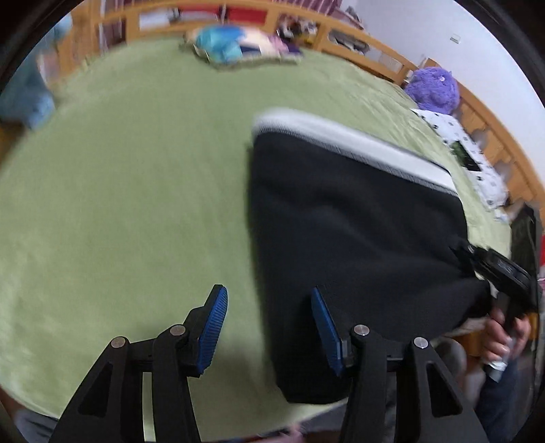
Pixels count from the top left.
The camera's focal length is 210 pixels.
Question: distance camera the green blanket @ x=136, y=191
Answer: 19 centimeters

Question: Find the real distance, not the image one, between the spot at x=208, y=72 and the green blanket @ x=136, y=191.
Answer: 39 centimeters

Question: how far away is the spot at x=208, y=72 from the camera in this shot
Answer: 37 centimeters

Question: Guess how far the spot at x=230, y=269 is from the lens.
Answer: 18 centimeters

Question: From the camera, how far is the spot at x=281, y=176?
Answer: 19 centimeters

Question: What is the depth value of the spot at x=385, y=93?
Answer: 72 centimeters

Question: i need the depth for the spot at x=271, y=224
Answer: 17 centimeters

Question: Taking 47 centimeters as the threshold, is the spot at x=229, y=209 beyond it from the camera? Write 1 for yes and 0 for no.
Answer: 0

